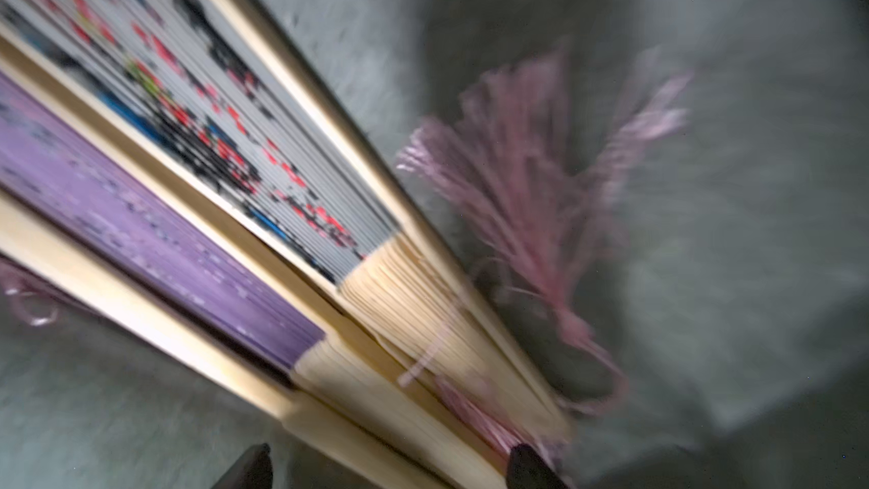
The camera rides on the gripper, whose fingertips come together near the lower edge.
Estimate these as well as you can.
### how far left right up down to get on the grey patterned fan located at (238, 144)
Report lengths in cm. Count left and up as positive.
[3.9, 7.6]

### how far left right up down to get on the purple folding fan located at (121, 207)
Report lengths in cm. Positive means left and up.
[7.0, 6.2]

### how far do the fingers have to go forward to get to the purple folding fan located at (121, 207)
Report lengths in cm.
2.3

### Give me the depth of the grey patterned fan located at (238, 144). Report lengths in cm.
8.6

